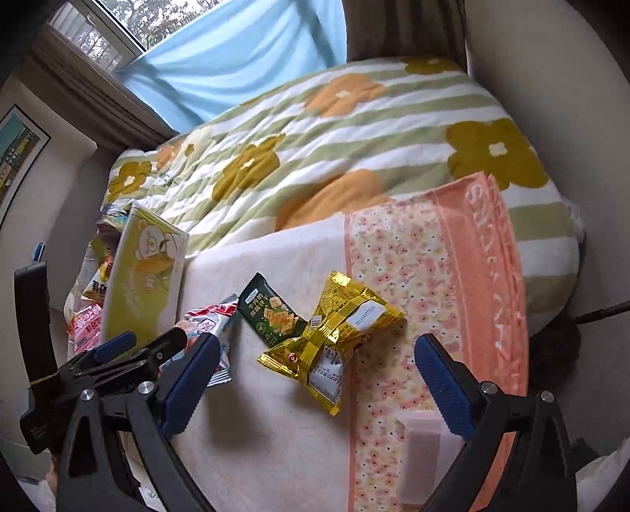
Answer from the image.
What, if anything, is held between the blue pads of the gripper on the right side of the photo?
Nothing, it looks empty.
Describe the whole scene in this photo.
Two black grippers with blue pads reach over a bed covered with a striped floral spread and a pink and white cloth. Several shiny snack packets lie on the cloth, with a yellow box or bag bearing a cartoon animal to the left. Behind the bed is a window with dark curtains and a light blue cloth hanging across it.
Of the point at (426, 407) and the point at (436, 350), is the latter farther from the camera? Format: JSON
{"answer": false}
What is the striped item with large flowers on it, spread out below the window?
It is a bed cover with green and white stripes and orange and mustard flowers.
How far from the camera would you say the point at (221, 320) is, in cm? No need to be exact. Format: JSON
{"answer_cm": 25}
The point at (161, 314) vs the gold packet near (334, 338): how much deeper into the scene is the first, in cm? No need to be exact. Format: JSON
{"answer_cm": 11}
